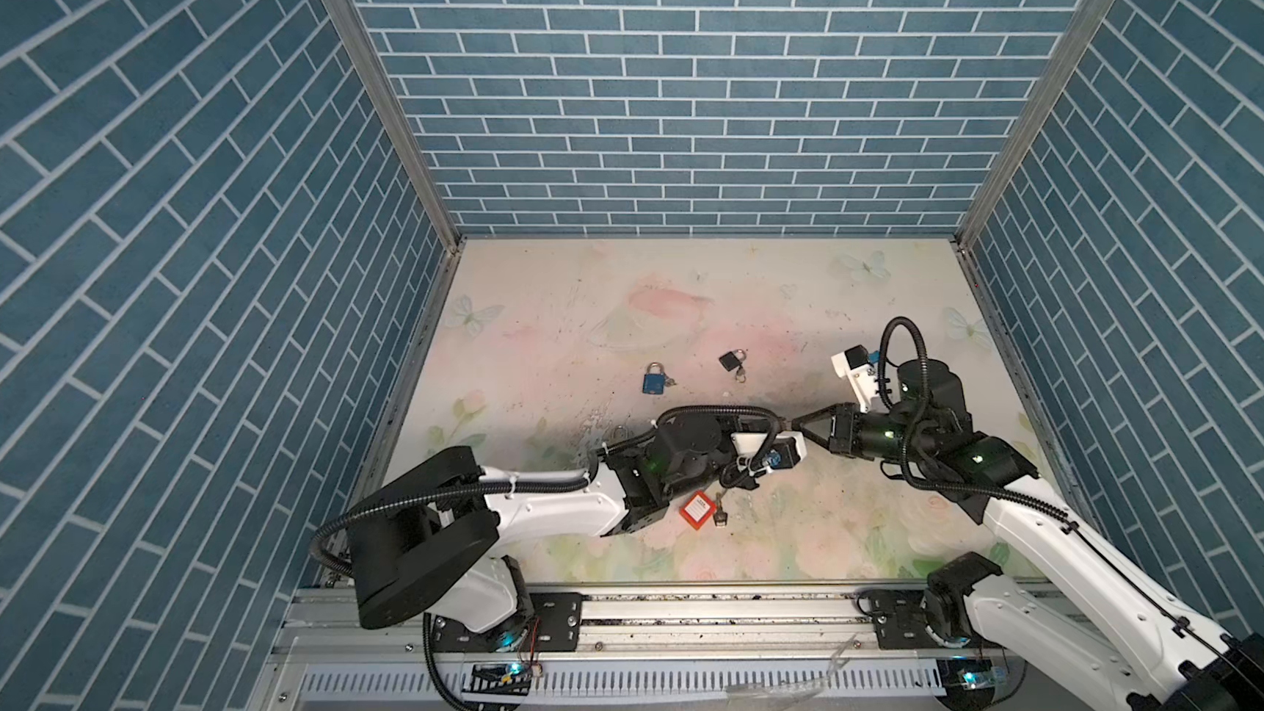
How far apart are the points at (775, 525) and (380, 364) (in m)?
0.755
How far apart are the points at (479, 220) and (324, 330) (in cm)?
46.6
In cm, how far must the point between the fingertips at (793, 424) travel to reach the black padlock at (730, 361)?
27.4
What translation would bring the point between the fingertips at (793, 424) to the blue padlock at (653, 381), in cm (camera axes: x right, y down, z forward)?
-21.3, -2.0, 22.8
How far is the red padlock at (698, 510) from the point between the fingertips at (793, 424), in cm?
21.6
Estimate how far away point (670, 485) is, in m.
0.622
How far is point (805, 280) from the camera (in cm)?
116.9
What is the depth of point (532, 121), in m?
1.041
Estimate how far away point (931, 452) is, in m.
0.606
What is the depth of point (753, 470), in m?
0.634
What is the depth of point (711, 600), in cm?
78.6
